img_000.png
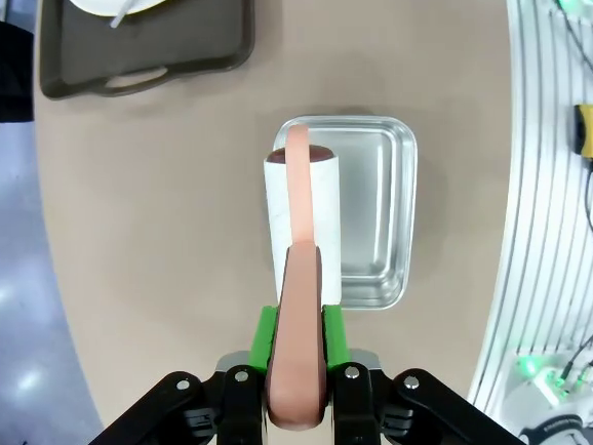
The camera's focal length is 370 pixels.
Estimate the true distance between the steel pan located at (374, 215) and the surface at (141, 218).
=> approximately 27.3 centimeters
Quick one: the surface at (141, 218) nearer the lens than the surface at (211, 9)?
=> no
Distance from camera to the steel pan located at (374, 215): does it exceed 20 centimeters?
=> yes
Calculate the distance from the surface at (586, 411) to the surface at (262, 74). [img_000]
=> approximately 76.0 centimeters
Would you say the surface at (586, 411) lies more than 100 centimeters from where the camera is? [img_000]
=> no
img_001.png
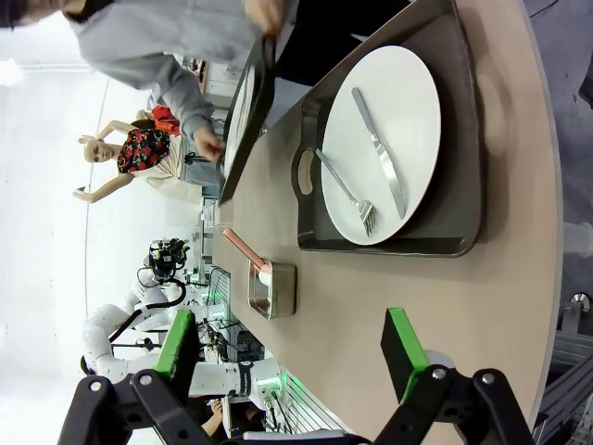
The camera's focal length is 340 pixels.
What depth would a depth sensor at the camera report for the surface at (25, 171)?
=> approximately 345.8 centimeters
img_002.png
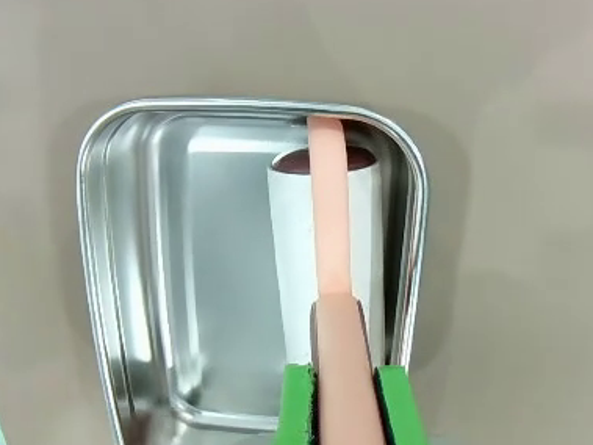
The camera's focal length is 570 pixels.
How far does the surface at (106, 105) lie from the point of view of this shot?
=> approximately 25.1 centimeters
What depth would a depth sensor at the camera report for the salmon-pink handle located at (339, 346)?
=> approximately 15.0 centimeters
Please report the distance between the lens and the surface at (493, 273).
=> approximately 25.7 centimeters
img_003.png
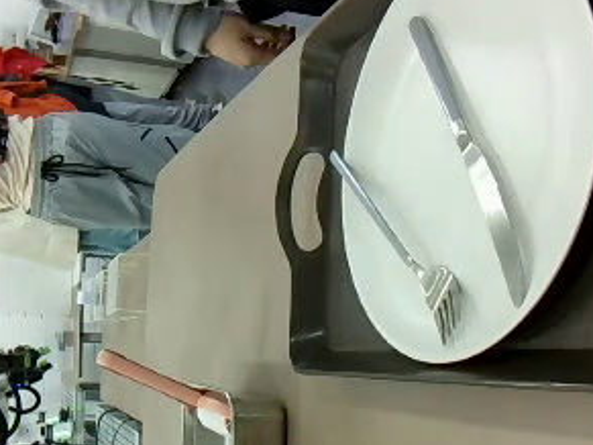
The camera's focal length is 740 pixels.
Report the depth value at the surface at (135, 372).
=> approximately 68.4 centimeters
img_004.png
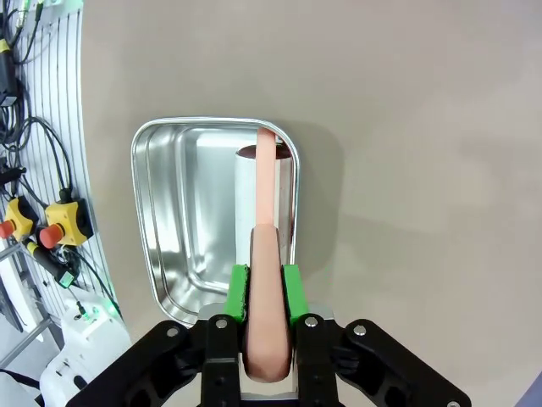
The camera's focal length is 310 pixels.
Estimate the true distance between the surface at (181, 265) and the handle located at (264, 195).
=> approximately 16.1 centimeters
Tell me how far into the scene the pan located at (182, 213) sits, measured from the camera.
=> approximately 28.2 centimeters
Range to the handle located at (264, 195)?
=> approximately 17.6 centimeters
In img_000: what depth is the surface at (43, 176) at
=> approximately 43.1 centimeters
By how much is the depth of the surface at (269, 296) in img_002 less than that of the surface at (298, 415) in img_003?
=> 36.8 centimeters
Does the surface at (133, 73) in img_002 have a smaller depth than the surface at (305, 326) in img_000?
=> no
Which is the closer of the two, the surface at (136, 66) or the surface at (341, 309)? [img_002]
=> the surface at (341, 309)
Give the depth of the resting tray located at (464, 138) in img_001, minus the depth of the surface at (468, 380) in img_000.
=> -13.1 centimeters
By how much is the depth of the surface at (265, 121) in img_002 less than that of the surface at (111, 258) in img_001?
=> 383.4 centimeters
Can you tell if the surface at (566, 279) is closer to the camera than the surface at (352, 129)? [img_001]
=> no
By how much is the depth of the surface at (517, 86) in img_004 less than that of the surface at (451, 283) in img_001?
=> 13.5 centimeters
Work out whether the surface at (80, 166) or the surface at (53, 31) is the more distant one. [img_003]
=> the surface at (53, 31)
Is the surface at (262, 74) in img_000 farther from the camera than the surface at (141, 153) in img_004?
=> yes
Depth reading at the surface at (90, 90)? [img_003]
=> approximately 429.5 centimeters
